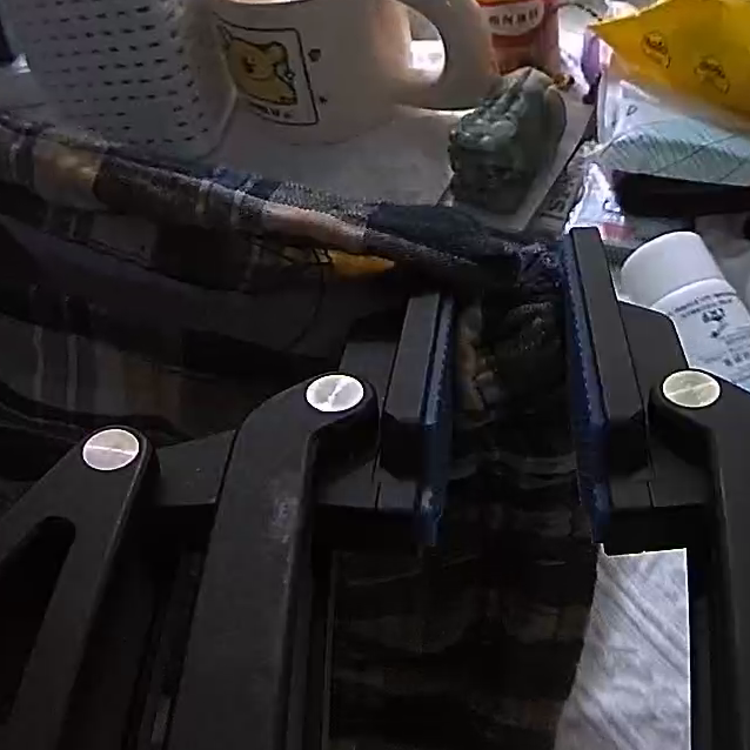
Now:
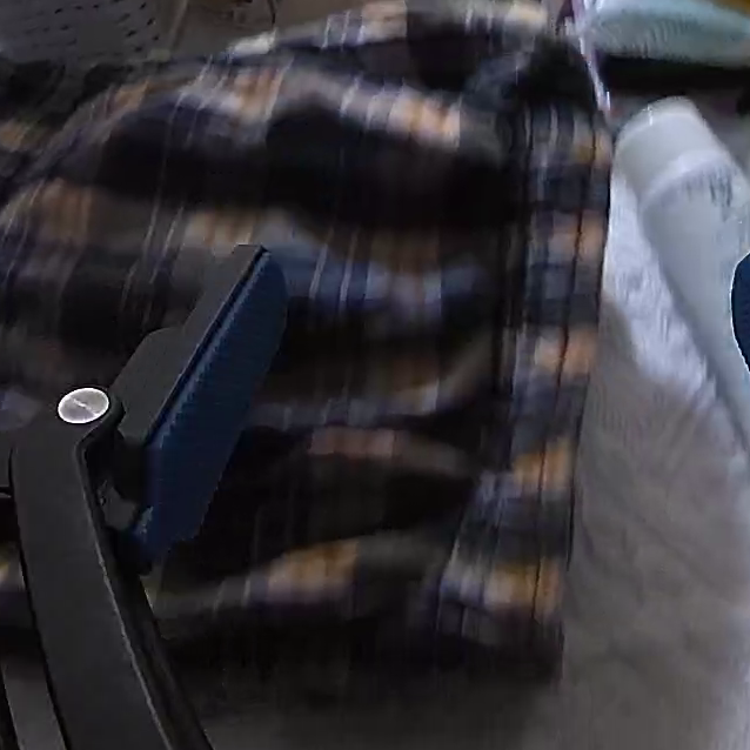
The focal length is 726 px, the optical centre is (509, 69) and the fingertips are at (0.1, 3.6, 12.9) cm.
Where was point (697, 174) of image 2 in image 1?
[693, 301]
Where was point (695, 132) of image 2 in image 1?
[697, 258]
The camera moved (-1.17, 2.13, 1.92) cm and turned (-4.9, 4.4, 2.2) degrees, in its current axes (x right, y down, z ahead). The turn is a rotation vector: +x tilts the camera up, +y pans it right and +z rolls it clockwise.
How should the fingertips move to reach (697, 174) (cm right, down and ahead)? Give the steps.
In image 1: (693, 301)
Lens distortion: too large to triangulate
Depth by eye ~ 21.0 cm
Right of the camera ~ 5.6 cm
Down from the camera ~ 3.1 cm
From the fingertips = (right, down, depth) - fingertips = (5.6, 3.1, 21.0) - (0.1, 3.6, 12.9) = (5.5, -0.5, 8.1) cm
Would the fingertips close on that exact spot? no
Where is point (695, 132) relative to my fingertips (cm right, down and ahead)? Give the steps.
In image 1: (697, 258)
Lens distortion: too large to triangulate
Depth by eye ~ 22.2 cm
Right of the camera = (x - centre x) * depth / focal length = (695 - 509) * 22.2 / 726 = 5.7 cm
Down from the camera = (y - centre y) * depth / focal length = (132 - 69) * 22.2 / 726 = 1.9 cm
From the fingertips = (right, down, depth) - fingertips = (5.7, 1.9, 22.2) - (0.1, 3.6, 12.9) = (5.6, -1.7, 9.3) cm
Would the fingertips close on that exact spot? no
